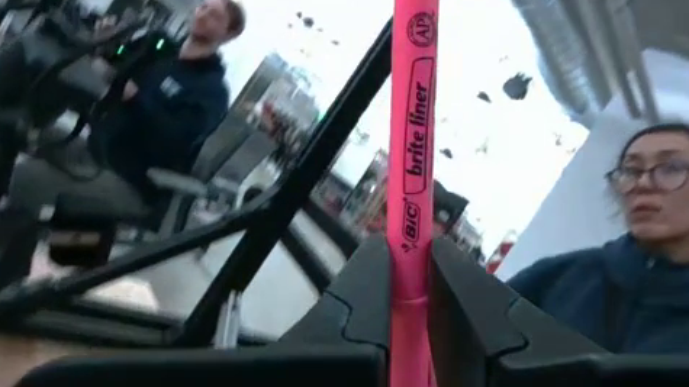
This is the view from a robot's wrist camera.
> Which is farther away in this picture, pixel (x=544, y=174) or pixel (x=631, y=381)?
pixel (x=544, y=174)
> Say which is more distant from the camera: pixel (x=624, y=78) or pixel (x=578, y=118).
pixel (x=578, y=118)
> For this image, is pixel (x=479, y=374) less than 0.05 m away from the camera? (Y/N)
N
> So how far away from us is pixel (x=464, y=90) in this picture? [m] Number only.
3.73
> For the log: distance between pixel (x=464, y=90) and pixel (x=624, y=78)? [m] Number only.
1.15
> depth from camera for pixel (x=576, y=232)
[m] Number only.
3.34
